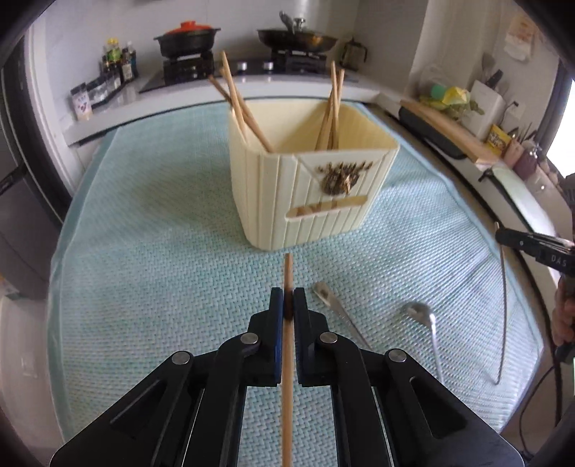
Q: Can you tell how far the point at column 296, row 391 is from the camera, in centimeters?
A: 16.4 centimeters
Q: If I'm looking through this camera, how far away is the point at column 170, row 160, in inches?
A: 13.4 inches
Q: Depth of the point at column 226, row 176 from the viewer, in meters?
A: 0.324 meters
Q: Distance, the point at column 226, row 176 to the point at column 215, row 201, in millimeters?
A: 57 millimeters
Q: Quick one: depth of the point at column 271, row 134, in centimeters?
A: 28.7 centimeters
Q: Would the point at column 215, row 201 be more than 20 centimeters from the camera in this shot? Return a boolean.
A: True
